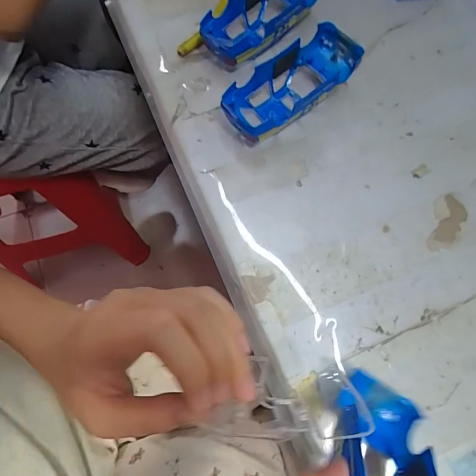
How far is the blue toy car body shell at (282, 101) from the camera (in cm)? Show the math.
Endpoints: (231, 125), (352, 40)
Real size ≈ 13.5 cm
Size in pixels = √((352 − 231)² + (125 − 40)²) = 148 px
Focal length ≈ 350 px
Distance from the camera = focal length × real size / size in pixels = 350 × 13.5 / 148 = 31.9 cm
